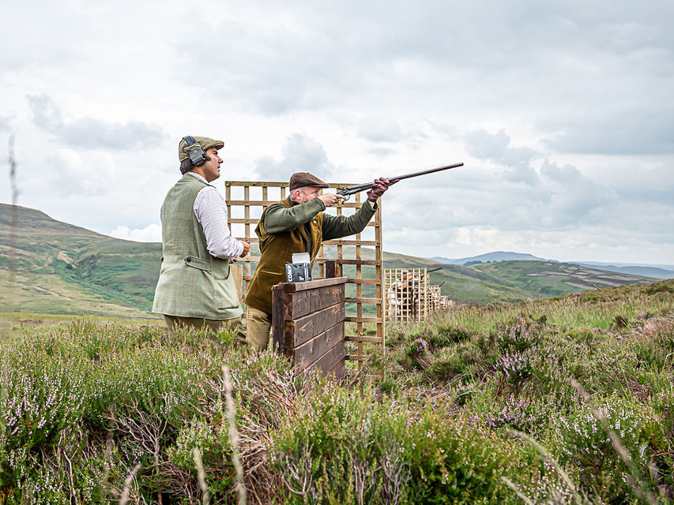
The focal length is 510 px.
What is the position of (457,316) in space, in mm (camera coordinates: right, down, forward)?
(2656, 1408, 11133)

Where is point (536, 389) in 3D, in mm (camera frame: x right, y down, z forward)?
(1557, 1073, 3925)

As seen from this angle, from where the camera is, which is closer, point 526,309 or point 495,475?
point 495,475

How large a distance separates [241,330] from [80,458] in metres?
2.09

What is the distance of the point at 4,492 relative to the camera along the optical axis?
2061mm

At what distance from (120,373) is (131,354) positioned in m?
0.53

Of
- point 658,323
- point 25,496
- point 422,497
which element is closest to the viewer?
point 422,497

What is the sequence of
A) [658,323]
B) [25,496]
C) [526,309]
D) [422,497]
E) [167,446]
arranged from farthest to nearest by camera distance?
1. [526,309]
2. [658,323]
3. [167,446]
4. [25,496]
5. [422,497]

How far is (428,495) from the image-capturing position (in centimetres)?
169

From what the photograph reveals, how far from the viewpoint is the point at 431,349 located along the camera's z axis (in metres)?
6.83

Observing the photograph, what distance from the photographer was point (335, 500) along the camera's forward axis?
1.59 m

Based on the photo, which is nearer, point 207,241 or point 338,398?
point 338,398

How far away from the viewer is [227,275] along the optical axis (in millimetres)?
3844

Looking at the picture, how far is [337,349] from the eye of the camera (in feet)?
15.2

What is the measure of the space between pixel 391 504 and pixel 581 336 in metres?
5.35

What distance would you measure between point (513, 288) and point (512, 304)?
49.8 m

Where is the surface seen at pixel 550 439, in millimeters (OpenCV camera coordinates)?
(1017, 891, 2392)

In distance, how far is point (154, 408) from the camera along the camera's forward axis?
2.53 metres

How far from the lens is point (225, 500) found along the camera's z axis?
6.65 feet

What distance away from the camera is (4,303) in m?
1.46

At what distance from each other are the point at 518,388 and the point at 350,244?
7.91 feet

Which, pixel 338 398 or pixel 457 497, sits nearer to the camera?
pixel 457 497

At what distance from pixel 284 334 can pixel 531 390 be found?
2117 mm
